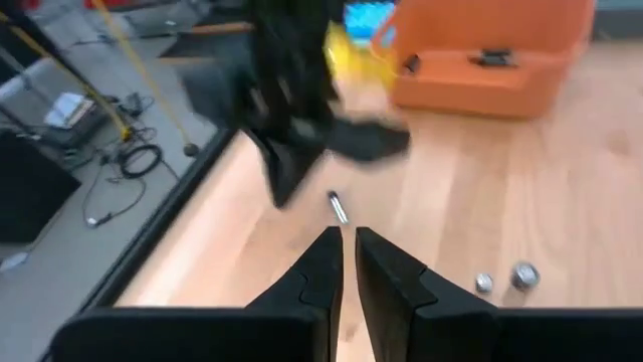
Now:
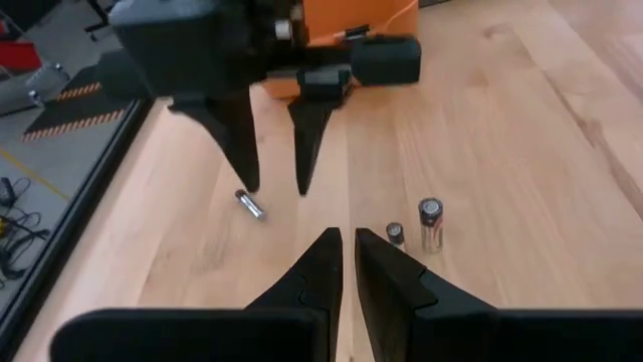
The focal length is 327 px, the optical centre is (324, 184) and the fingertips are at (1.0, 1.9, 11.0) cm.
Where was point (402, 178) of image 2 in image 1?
[501, 229]
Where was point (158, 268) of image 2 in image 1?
[257, 238]
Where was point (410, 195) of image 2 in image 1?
[505, 250]
